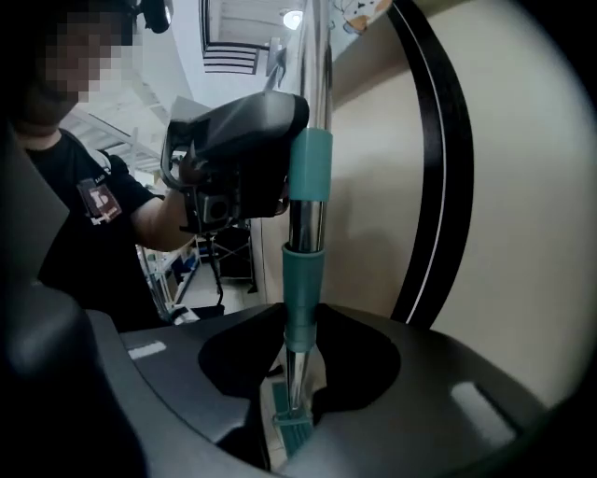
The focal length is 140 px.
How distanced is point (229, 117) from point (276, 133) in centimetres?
3.6

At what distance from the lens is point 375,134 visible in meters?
0.108

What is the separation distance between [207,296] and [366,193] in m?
2.260

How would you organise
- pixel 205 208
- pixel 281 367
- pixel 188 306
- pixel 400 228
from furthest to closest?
pixel 188 306
pixel 281 367
pixel 205 208
pixel 400 228

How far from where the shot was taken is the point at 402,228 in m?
0.097

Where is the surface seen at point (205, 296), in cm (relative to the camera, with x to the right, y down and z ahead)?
(-133.3, 84.6, 168.0)

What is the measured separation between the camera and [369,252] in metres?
0.131

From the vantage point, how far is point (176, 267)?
177.9 centimetres

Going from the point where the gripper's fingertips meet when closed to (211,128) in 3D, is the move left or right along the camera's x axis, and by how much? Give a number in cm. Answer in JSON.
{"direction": "left", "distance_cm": 5.3}

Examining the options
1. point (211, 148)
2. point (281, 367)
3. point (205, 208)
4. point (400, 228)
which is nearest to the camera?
point (211, 148)

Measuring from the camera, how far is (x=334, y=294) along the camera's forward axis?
0.616ft

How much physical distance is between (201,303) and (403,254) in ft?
7.088

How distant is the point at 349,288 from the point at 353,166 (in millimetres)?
142

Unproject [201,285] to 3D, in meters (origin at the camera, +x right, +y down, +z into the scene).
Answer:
(-1.584, 0.786, 1.935)

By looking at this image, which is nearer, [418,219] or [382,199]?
[418,219]

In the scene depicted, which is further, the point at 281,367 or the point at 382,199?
the point at 281,367

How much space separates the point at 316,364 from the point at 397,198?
1.165 feet

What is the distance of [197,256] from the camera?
8.415ft

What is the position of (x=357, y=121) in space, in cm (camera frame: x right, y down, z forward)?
(6.3, -12.5, 12.3)

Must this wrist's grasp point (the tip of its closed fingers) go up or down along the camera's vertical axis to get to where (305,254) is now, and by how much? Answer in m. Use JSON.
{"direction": "up", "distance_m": 0.042}

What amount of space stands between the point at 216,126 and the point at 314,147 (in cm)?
6.7

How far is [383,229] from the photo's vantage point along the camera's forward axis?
4.49 inches

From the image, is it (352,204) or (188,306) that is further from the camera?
(188,306)

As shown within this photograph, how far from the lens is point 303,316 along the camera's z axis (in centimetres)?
9.5

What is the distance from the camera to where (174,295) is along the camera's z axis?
1332mm

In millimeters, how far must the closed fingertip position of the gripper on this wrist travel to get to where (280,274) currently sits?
452

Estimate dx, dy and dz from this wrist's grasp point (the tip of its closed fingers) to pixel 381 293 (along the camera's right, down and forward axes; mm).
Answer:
(83, 1, 10)
